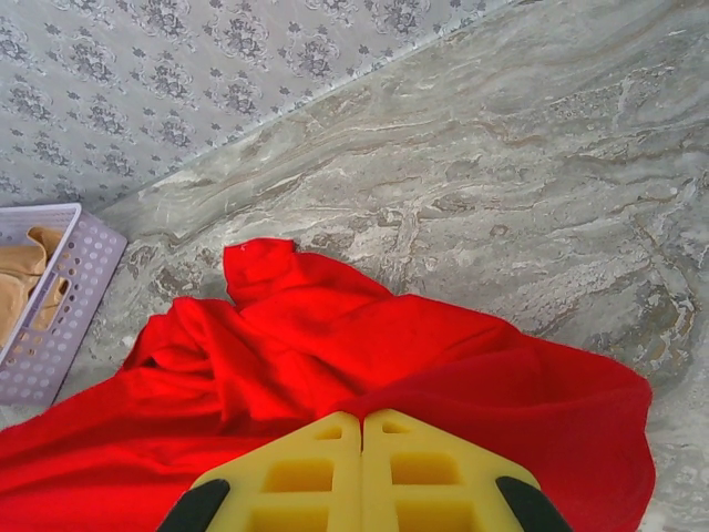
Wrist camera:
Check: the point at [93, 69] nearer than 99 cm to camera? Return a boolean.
True
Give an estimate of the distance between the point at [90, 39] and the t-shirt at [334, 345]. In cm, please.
~45.4 cm
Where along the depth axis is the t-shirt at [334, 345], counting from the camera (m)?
~0.331 m
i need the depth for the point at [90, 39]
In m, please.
~0.485 m
